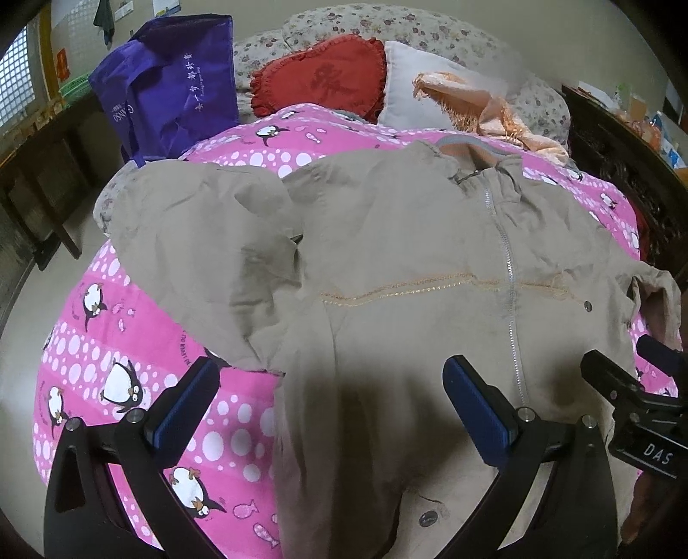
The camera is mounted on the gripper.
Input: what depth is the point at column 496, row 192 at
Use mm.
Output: 242 millimeters
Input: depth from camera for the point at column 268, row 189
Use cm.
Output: 22.4 centimeters
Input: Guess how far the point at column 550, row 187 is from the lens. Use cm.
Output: 26.4 centimeters
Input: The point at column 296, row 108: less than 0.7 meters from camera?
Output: yep
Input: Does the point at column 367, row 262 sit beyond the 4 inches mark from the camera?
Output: yep
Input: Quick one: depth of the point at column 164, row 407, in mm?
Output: 67 millimeters
